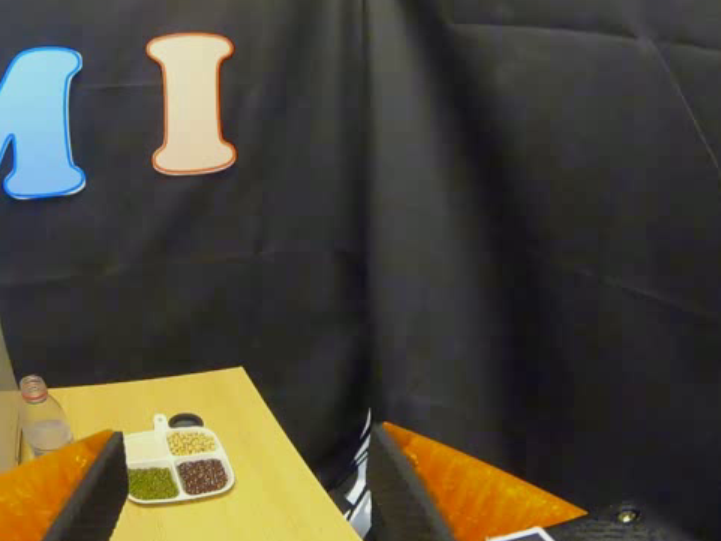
- depth of point x=2, y=246: 67.6 centimeters
- point x=435, y=150 depth estimate: 81.6 centimeters
- point x=308, y=289 depth: 99.2 centimeters
- more remote of point x=546, y=286 and point x=384, y=399: point x=384, y=399
